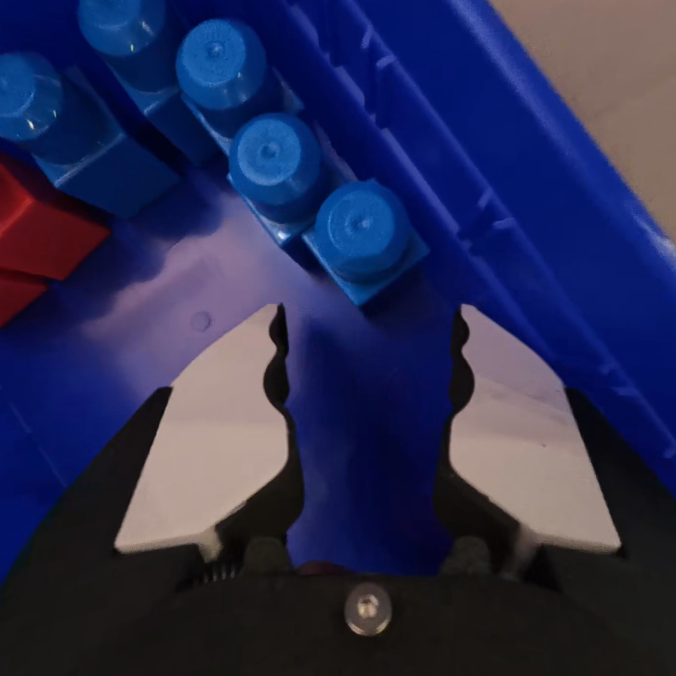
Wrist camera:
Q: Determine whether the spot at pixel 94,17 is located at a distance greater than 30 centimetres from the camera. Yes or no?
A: No
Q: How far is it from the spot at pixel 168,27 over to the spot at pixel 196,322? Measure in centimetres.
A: It comes to 10.3 centimetres.
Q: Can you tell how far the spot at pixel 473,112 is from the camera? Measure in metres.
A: Depth: 0.073 metres.
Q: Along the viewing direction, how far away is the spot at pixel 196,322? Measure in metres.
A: Estimated at 0.176 metres.
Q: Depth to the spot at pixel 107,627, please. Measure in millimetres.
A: Roughly 53 millimetres from the viewpoint.
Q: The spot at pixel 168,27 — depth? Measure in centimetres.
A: Maybe 12.0 centimetres.
